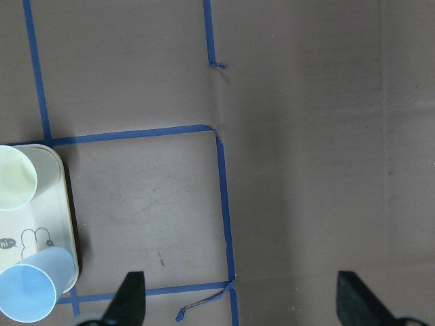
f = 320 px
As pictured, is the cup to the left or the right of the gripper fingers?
left
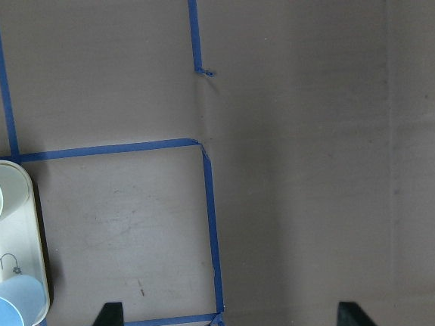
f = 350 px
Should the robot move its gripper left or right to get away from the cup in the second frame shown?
right
